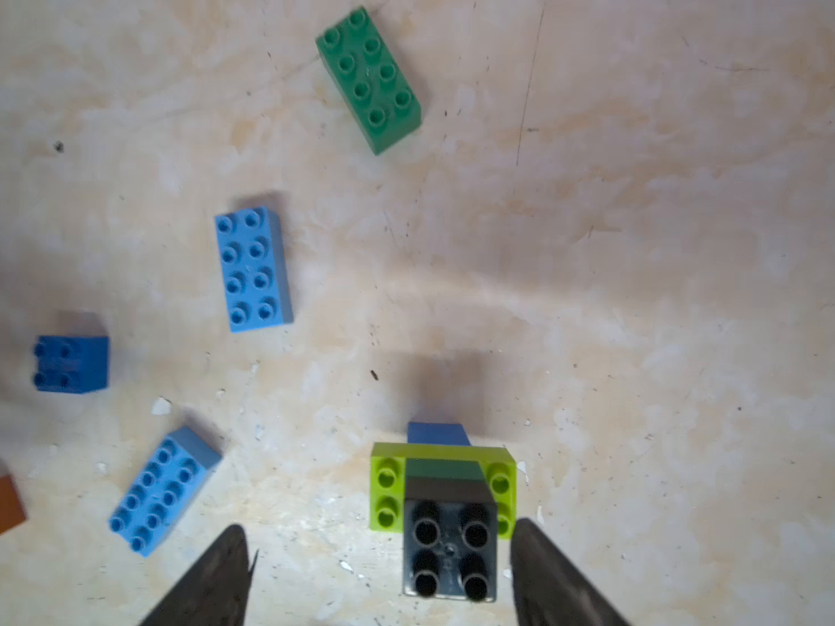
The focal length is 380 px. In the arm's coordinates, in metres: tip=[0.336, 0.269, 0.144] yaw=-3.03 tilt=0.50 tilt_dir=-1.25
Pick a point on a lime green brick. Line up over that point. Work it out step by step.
Lime green brick: at (392, 456)
Where the gripper would land: (398, 455)
Error right in the image ≈ -0.003 m
Error up in the image ≈ -0.001 m
Image right, in the arm's axes = (cos(yaw), sin(yaw)) = (cos(-3.03), sin(-3.03)) = (-0.994, -0.111)
Image up, in the arm's axes = (-sin(yaw), cos(yaw)) = (0.111, -0.994)
Move = error right × image right + error up × image up = -0.003 × (-0.994, -0.111) + (-0.001) × (0.111, -0.994) = (0.003, 0.001) m
Goal = tip + move = (0.336, 0.269) + (0.003, 0.001) = (0.339, 0.270) m
Length of the move = √(0.003² + 0.001²) = 0.003 m
Lined up to begin with (within 0.02 m)? 0.003 < 0.02, so yes
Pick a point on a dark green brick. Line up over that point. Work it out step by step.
Dark green brick: at (362, 67)
Where the gripper would land: (398, 455)
Error right in the image ≈ -0.023 m
Error up in the image ≈ 0.186 m
Image right, in the arm's axes = (cos(yaw), sin(yaw)) = (cos(-3.03), sin(-3.03)) = (-0.994, -0.111)
Image up, in the arm's axes = (-sin(yaw), cos(yaw)) = (0.111, -0.994)
Move = error right × image right + error up × image up = -0.023 × (-0.994, -0.111) + 0.186 × (0.111, -0.994) = (0.044, -0.182) m
Goal = tip + move = (0.336, 0.269) + (0.044, -0.182) = (0.380, 0.087) m
Length of the move = √(0.044² + (-0.182)²) = 0.187 m
Lined up to begin with (within 0.02 m)? 0.187 ≥ 0.02, so no
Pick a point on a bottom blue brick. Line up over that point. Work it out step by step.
Bottom blue brick: at (184, 460)
Where the gripper would land: (398, 455)
Error right in the image ≈ -0.125 m
Error up in the image ≈ -0.019 m
Image right, in the arm's axes = (cos(yaw), sin(yaw)) = (cos(-3.03), sin(-3.03)) = (-0.994, -0.111)
Image up, in the arm's axes = (-sin(yaw), cos(yaw)) = (0.111, -0.994)
Move = error right × image right + error up × image up = -0.125 × (-0.994, -0.111) + (-0.019) × (0.111, -0.994) = (0.122, 0.033) m
Goal = tip + move = (0.336, 0.269) + (0.122, 0.033) = (0.458, 0.302) m
Length of the move = √(0.122² + 0.033²) = 0.126 m
Lined up to begin with (within 0.02 m)? 0.126 ≥ 0.02, so no
